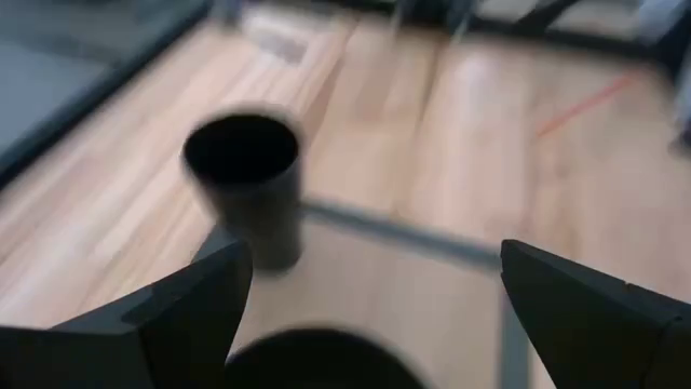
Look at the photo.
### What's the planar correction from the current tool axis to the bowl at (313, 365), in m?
Go 0.033 m to the left and 0.125 m down.

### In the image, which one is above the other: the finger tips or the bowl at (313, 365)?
In the image, the finger tips are above the bowl at (313, 365).

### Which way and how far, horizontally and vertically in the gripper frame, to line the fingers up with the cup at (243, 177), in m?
The sideways and vertical offset from the gripper's axis to the cup at (243, 177) is 0.096 m to the left and 0.026 m down.

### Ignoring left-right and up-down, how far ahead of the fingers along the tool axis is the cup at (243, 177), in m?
Something like 0.176 m.

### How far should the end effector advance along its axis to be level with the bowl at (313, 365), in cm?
It's 8.0 cm.

